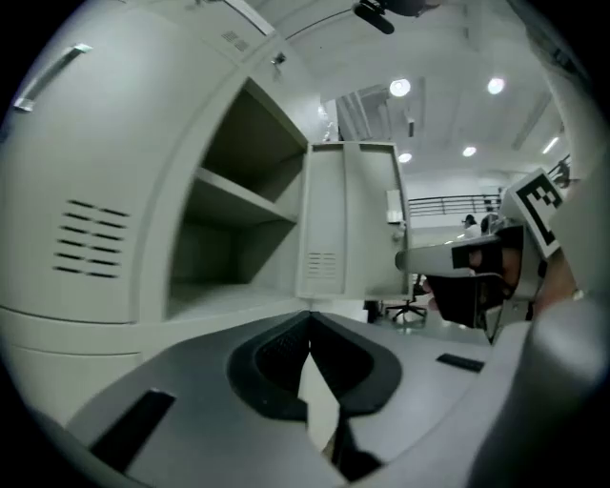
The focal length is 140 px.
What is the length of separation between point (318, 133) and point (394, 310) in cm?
239.7

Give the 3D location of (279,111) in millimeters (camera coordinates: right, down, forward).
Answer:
(-64, -310, 268)

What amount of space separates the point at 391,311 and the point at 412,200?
5223 millimetres

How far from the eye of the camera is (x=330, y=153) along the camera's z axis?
36.7 cm

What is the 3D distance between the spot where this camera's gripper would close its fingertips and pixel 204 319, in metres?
0.140

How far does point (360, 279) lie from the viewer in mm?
301

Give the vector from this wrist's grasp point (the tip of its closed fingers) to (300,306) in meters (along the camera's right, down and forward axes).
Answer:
(-0.022, 0.092, 0.202)

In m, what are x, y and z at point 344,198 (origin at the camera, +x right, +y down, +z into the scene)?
(0.093, -0.109, 0.340)

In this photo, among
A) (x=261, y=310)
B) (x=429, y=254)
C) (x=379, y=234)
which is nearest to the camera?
(x=429, y=254)

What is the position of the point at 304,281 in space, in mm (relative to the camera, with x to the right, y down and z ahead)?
(-5, 89, 324)

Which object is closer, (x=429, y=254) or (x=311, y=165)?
(x=429, y=254)

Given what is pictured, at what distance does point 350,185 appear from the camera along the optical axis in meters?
0.341

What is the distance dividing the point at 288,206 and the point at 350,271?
9.96 inches

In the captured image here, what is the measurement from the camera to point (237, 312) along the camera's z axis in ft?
0.599

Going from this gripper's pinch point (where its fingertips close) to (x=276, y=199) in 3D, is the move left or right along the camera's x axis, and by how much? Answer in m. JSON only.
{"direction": "left", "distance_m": 0.104}

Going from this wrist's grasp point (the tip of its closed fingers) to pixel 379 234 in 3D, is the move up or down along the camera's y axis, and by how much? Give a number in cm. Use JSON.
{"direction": "up", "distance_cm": 7.1}

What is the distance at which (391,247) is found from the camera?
30.0 centimetres

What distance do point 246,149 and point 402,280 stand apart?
0.570 metres

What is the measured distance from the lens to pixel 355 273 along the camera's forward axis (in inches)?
12.01

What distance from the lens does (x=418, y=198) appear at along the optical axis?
16.098 ft

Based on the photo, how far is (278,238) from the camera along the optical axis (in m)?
0.423

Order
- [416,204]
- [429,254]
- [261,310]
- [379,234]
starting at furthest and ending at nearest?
[416,204] > [379,234] > [261,310] > [429,254]

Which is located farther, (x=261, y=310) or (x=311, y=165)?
(x=311, y=165)

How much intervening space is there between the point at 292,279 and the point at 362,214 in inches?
9.53

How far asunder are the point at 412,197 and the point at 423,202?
526 millimetres

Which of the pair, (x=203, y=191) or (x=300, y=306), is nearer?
(x=203, y=191)

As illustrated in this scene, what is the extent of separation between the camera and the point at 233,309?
0.626 feet
